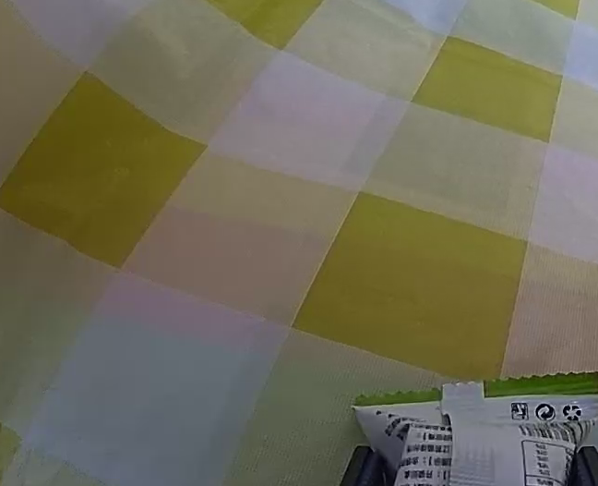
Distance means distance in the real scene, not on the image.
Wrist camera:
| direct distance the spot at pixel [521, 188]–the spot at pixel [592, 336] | 6 centimetres |
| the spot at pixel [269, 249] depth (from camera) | 17 centimetres |
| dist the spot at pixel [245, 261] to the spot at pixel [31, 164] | 8 centimetres |
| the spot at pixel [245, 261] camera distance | 17 centimetres |
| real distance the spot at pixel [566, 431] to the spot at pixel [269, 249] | 10 centimetres |
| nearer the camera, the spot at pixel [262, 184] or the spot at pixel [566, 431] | the spot at pixel [566, 431] |
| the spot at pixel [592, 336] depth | 14 centimetres |
